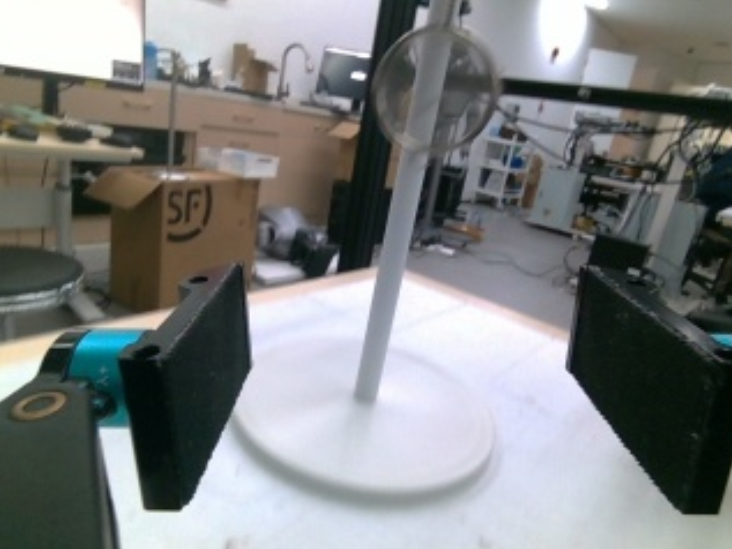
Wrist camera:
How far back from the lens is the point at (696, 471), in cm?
The point at (696, 471) sits about 7.0cm away.
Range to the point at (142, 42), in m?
Somewhere near 1.823m.
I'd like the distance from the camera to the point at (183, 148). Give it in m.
It's about 2.770m away.
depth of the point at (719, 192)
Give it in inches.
Approximately 121.7in.
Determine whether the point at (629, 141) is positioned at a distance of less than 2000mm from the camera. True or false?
False
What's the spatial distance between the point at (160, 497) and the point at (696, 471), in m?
Somewhere around 0.076m.
